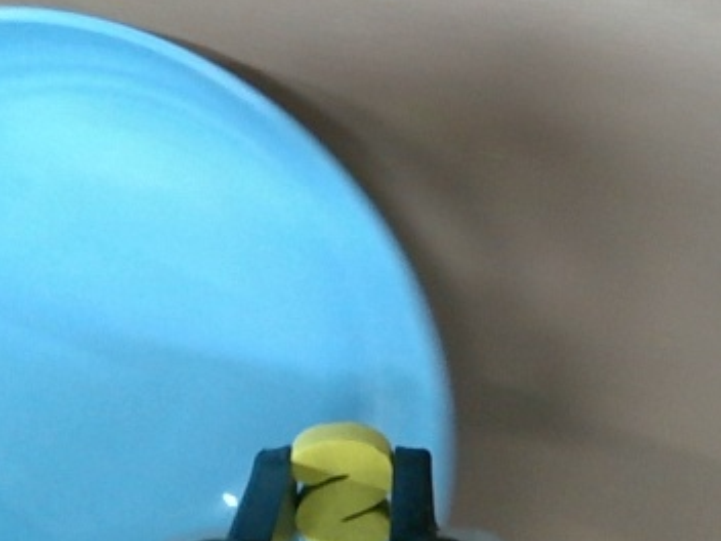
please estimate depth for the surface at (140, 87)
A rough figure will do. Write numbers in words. seven inches
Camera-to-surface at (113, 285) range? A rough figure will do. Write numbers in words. eight inches
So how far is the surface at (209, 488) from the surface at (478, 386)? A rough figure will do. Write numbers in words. three inches
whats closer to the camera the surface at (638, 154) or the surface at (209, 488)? the surface at (638, 154)
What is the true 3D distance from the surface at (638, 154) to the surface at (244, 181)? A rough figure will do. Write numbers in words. four inches
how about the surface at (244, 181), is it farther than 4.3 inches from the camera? yes
